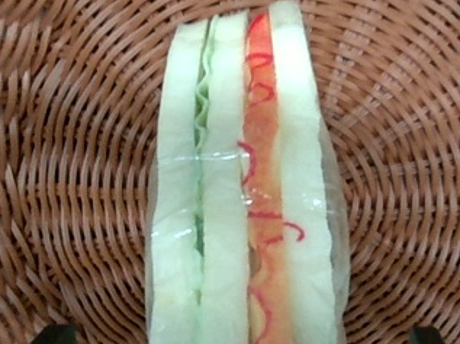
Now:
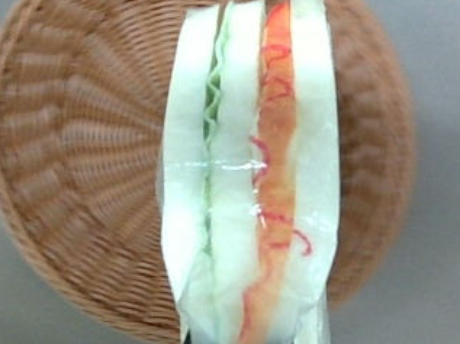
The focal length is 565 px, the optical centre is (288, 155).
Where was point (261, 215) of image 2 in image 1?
moved
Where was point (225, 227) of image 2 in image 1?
moved
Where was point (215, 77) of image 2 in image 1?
moved
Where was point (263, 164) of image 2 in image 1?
moved
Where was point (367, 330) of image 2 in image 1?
out of view
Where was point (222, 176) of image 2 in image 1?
moved
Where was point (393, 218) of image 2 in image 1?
out of view
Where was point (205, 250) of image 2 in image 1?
moved
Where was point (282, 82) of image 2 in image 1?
moved
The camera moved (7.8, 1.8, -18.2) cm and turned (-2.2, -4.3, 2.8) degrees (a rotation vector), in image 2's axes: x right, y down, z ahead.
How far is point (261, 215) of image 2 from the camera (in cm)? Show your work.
Match in image 1: it moved, so can't triangulate
Depth by eye: about 13.5 cm
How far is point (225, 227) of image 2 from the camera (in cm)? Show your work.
Match in image 1: it moved, so can't triangulate
Depth by eye: about 13.5 cm
